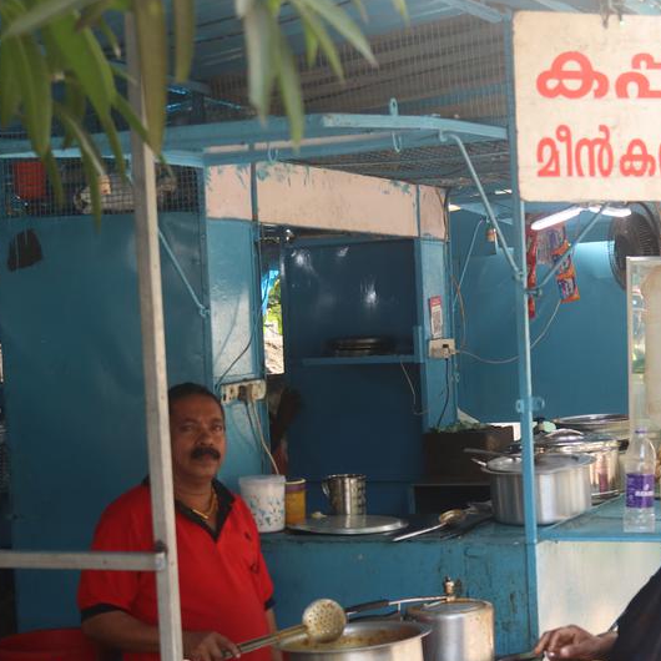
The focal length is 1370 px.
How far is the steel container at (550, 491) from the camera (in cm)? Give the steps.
Edge pixels: (491, 489), (591, 489)
Physical size ≈ 36.6 cm
Apparent size = 591 - 491 = 100 px
Distance from the camera = focal length × physical size / apparent size = 1370 × 36.6 / 100 = 501.4 cm
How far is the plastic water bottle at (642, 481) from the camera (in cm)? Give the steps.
Edge pixels: (640, 428), (640, 532)
Physical size ≈ 36.3 cm
Apparent size = 532 - 428 = 104 px
Distance from the camera = focal length × physical size / apparent size = 1370 × 36.3 / 104 = 478.2 cm
